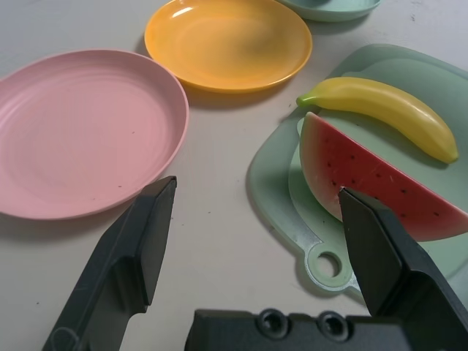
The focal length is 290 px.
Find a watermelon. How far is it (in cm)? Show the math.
Location: (373, 183)
Edges: (303, 150), (438, 239)
Size in pixels = sqrt((438 - 303)^2 + (239 - 150)^2) = 162 px
True size ≈ 10.5 cm
Depth = focal length * true size / size in pixels = 290 * 10.5 / 162 = 18.8 cm
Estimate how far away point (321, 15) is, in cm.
39.2
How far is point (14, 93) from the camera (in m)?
0.282
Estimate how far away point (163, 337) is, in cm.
18.7
